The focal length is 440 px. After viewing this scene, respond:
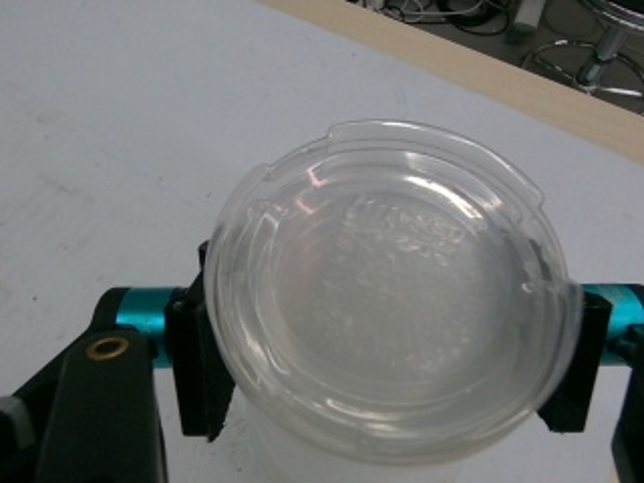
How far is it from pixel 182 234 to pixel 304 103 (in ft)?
0.455

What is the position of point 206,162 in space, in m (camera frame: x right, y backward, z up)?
(-0.081, -0.306, 0.056)

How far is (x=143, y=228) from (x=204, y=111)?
0.351 ft

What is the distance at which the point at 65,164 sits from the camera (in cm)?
30.5

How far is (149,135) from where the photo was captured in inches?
12.53

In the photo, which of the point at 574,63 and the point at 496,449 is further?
the point at 574,63

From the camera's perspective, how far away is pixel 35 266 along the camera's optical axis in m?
0.265

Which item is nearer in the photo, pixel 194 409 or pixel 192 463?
pixel 194 409

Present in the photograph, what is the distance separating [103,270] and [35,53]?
0.765 ft

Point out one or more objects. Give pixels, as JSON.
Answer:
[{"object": "clear lid", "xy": [387, 292]}]

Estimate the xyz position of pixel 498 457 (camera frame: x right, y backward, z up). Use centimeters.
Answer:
(8.7, -21.5, -10.7)

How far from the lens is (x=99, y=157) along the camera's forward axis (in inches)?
12.13

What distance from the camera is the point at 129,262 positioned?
0.266 metres

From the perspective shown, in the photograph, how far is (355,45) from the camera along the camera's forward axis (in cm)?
36.9

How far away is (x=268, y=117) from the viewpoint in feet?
1.074

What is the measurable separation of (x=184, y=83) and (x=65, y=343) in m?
0.214

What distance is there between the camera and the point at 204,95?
1.115 feet

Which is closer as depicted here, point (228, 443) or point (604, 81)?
point (228, 443)
